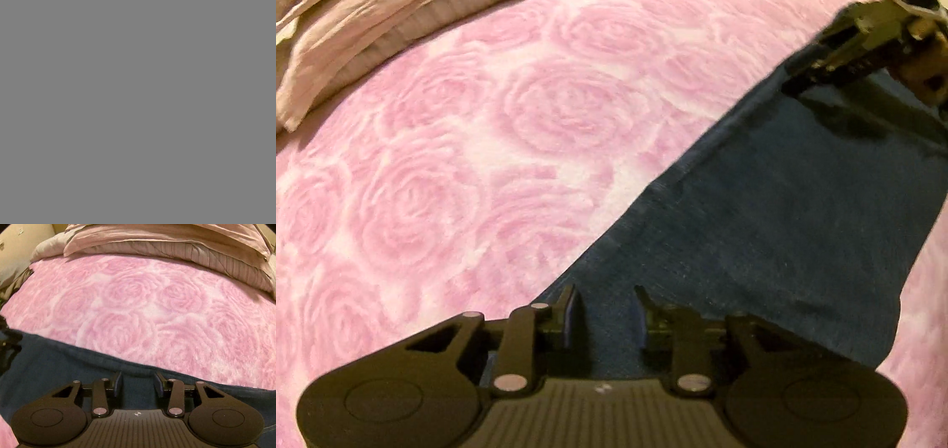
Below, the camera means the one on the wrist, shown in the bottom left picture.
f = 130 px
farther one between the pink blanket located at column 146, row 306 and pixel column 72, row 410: the pink blanket located at column 146, row 306
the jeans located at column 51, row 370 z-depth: 13.8 cm
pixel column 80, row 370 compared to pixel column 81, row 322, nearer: pixel column 80, row 370
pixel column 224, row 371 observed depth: 14.4 cm
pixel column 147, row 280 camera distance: 26.8 cm
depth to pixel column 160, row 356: 16.8 cm
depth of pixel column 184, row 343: 17.8 cm
